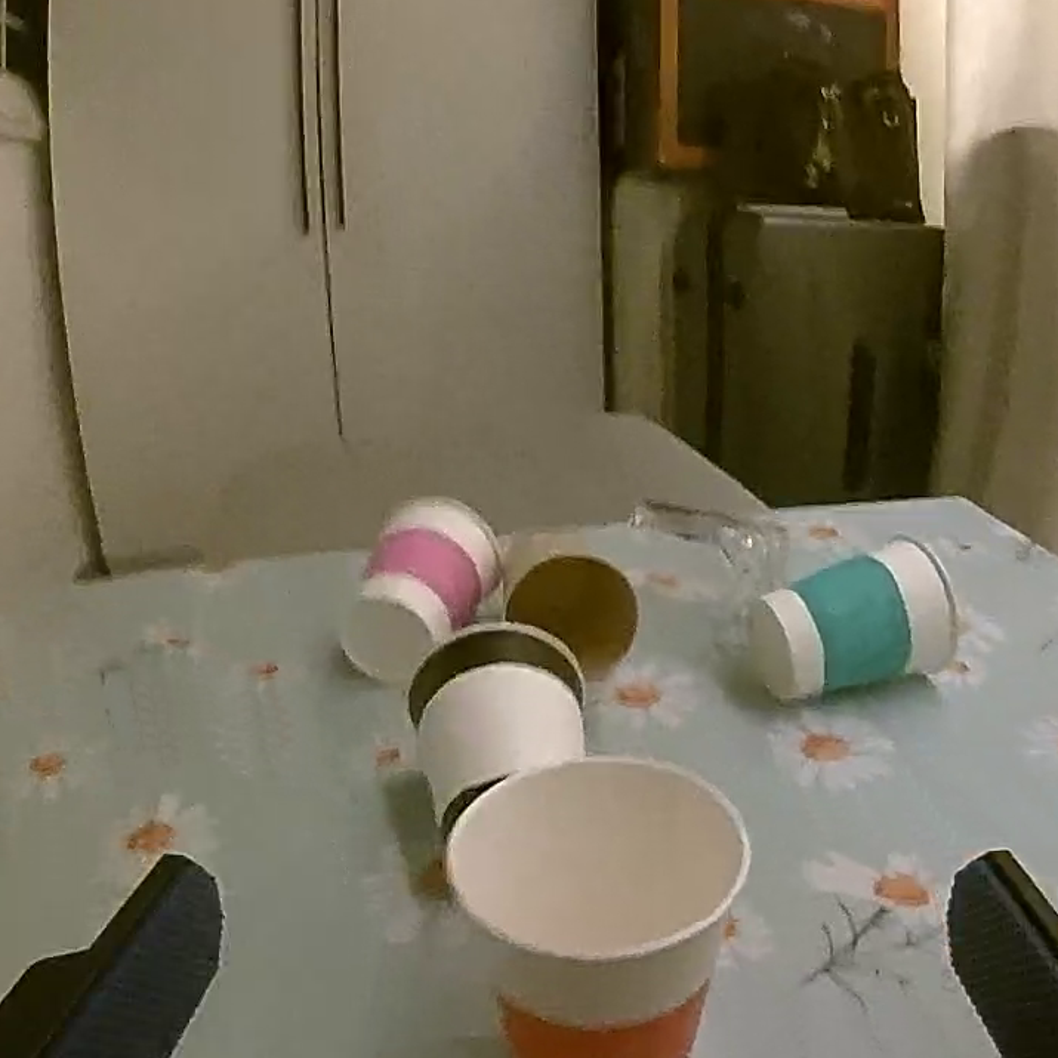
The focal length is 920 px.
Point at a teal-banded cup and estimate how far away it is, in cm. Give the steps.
Location: (869, 617)
Opposite edges: (839, 563), (865, 685)
Apparent span = sqrt((865 - 839)^2 + (685 - 563)^2) = 125 px
Real span: about 6.1 cm
Distance = focal length * real span / apparent span = 920 * 6.1 / 125 = 44.9 cm
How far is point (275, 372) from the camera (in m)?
1.55
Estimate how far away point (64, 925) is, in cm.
30.0
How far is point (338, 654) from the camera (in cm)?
49.9
